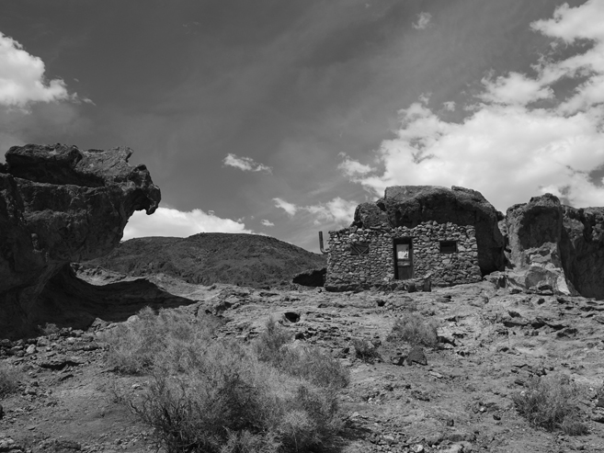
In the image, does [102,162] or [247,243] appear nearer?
[102,162]

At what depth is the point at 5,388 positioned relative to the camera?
23.4 feet

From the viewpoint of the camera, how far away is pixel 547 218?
18.6 meters

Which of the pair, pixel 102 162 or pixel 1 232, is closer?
pixel 1 232

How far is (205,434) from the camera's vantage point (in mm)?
4737

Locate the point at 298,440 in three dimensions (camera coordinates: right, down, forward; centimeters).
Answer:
(-4, 222, 491)

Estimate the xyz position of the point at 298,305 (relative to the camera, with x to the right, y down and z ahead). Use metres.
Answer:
(-0.10, 2.23, 13.38)

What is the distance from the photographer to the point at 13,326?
12525mm

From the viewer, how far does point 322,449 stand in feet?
16.9

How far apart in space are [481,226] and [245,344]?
36.3 feet

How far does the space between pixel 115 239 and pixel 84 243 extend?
3.77 ft

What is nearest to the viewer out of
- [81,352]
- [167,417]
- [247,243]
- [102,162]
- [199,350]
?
[167,417]

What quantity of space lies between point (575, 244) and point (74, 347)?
65.8 feet

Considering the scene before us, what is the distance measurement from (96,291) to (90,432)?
1214 cm

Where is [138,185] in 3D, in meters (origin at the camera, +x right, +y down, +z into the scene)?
(-5.53, -1.40, 16.14)

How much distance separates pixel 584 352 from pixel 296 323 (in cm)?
574

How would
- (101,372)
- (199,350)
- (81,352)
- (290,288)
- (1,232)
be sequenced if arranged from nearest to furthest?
(199,350) < (101,372) < (81,352) < (1,232) < (290,288)

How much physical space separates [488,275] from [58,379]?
13213mm

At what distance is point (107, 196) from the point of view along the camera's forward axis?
15071mm

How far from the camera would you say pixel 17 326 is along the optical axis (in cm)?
1264

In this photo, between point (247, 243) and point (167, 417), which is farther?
point (247, 243)

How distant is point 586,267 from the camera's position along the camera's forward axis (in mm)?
22328

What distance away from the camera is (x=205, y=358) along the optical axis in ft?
18.8
